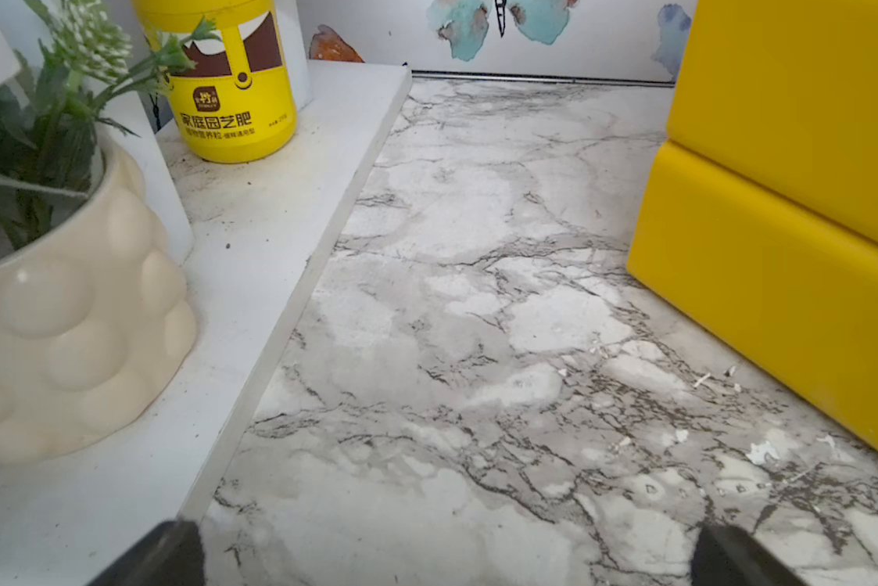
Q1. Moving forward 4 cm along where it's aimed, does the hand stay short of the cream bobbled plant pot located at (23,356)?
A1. Yes.

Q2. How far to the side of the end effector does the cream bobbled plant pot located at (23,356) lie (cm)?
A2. Left by 13.3 cm.

